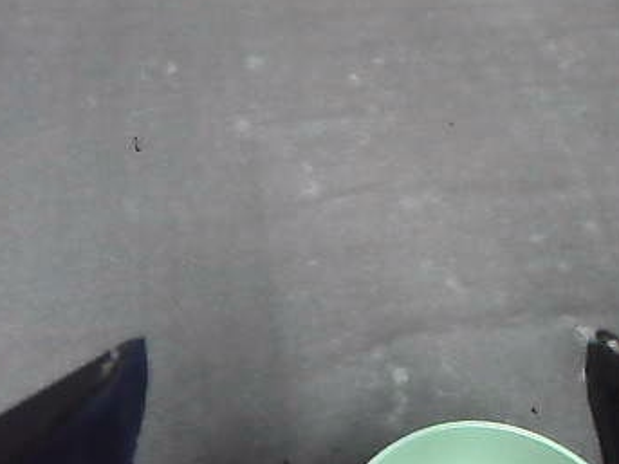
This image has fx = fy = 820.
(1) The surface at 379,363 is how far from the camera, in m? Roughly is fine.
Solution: 0.50 metres
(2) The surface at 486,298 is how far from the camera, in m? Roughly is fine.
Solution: 0.53 metres
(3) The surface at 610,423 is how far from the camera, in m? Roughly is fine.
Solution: 0.12 metres
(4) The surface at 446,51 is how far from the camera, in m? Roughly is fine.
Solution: 0.69 metres
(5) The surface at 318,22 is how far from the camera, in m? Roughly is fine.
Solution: 0.71 metres
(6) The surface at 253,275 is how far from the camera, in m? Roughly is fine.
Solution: 0.54 metres
